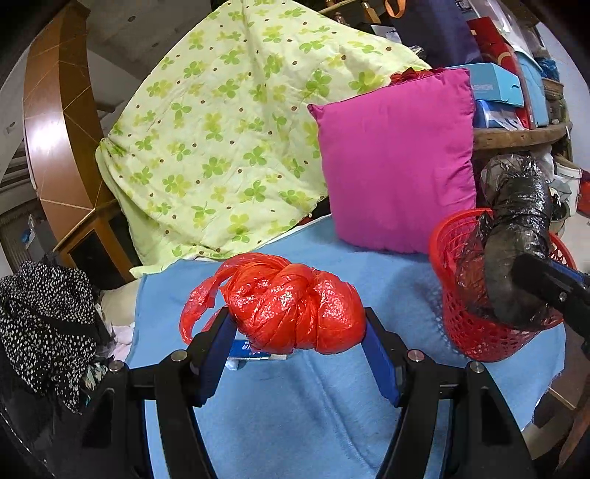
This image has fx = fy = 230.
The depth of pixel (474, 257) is 12.4 cm.
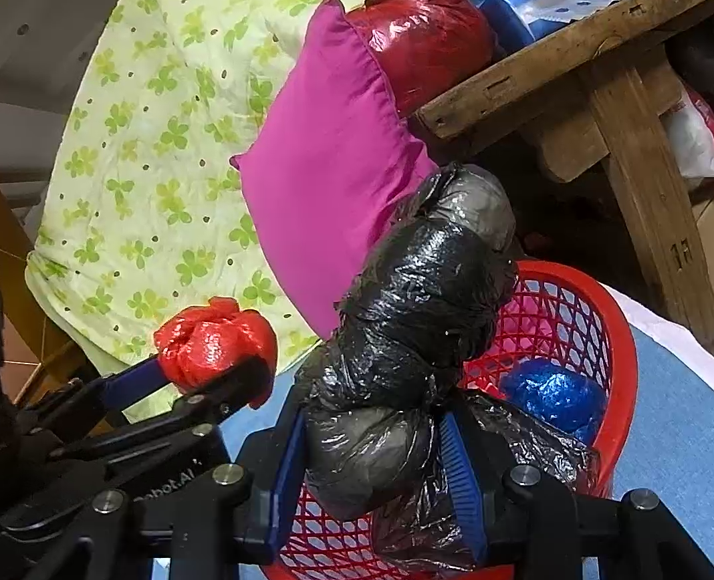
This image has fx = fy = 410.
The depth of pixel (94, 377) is 118.8 cm.
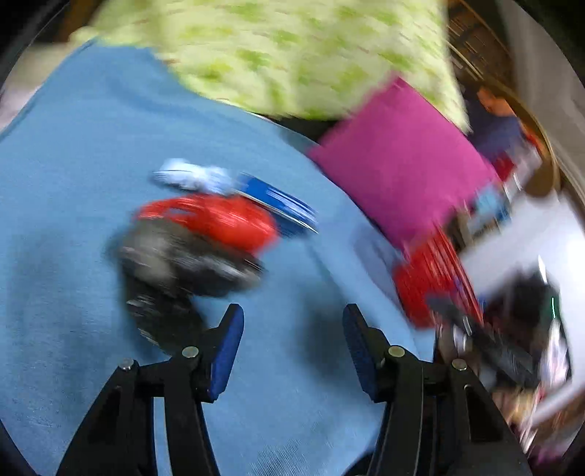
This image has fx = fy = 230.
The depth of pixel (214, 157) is 29.8 cm.
